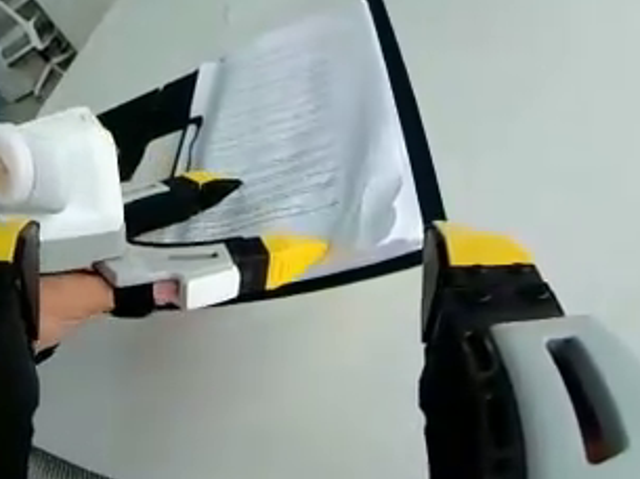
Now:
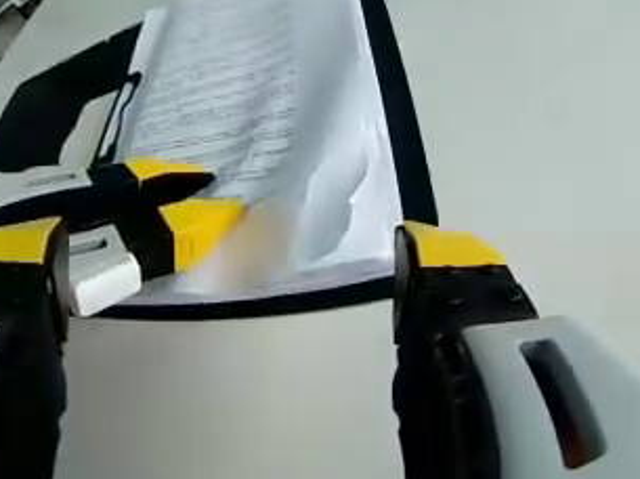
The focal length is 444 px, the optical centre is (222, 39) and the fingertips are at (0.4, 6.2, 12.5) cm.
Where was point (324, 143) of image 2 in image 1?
[371, 166]
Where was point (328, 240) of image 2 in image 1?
[377, 231]
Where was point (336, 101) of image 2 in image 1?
[376, 136]
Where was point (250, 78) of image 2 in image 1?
[299, 118]
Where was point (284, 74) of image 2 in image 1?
[327, 115]
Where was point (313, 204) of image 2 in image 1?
[363, 208]
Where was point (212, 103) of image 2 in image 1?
[270, 139]
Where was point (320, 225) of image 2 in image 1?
[370, 221]
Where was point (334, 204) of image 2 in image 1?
[382, 208]
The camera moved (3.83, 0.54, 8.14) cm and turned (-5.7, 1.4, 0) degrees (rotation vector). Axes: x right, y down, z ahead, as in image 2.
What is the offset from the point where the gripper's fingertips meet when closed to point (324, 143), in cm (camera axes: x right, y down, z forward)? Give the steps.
Match in image 1: (371, 166)
Lens distortion: too large to triangulate
Estimated depth ≈ 21.2 cm
Right of the camera ≈ 5.1 cm
Down from the camera ≈ 5.2 cm
Offset = (right, down, depth) − fingertips = (5.1, 5.2, 21.2) − (0.4, 6.2, 12.5) = (4.7, -1.0, 8.7) cm
Is that point where the fingertips would close? no
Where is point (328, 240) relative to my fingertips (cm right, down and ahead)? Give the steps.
Match in image 1: (377, 231)
Lens distortion: too large to triangulate
Estimated depth ≈ 16.8 cm
Right of the camera ≈ 4.4 cm
Down from the camera ≈ 8.4 cm
Offset = (right, down, depth) − fingertips = (4.4, 8.4, 16.8) − (0.4, 6.2, 12.5) = (4.0, 2.2, 4.3) cm
Is that point where the fingertips would close? no
